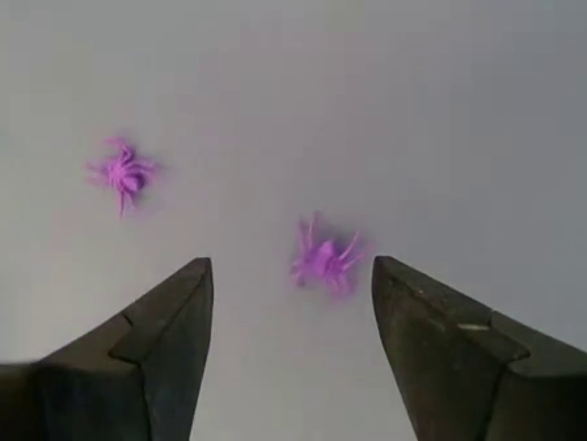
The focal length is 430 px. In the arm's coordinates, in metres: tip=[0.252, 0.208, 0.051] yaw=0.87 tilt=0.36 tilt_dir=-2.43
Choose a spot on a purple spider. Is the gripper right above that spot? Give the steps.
Purple spider: pixel (322, 264)
Going straight down, the gripper lands at: (338, 216)
Error right in the image ~ -0.004 m
Error up in the image ~ -0.019 m
Image right, in the arm's axes = (cos(yaw), sin(yaw)) = (cos(0.87), sin(0.87)) = (0.645, 0.764)
Image up, in the arm's axes = (-sin(yaw), cos(yaw)) = (-0.764, 0.645)
Move = error right * image right + error up * image up = -0.004 * (0.645, 0.764) + (-0.019) * (-0.764, 0.645) = (0.012, -0.015) m
Goal = tip + move = (0.252, 0.208) + (0.012, -0.015) = (0.264, 0.193) m
Length of the move = sqrt(0.012**2 + (-0.015)**2) = 0.019 m
Lined up (within 0.02 m)? 0.019 < 0.02, so yes
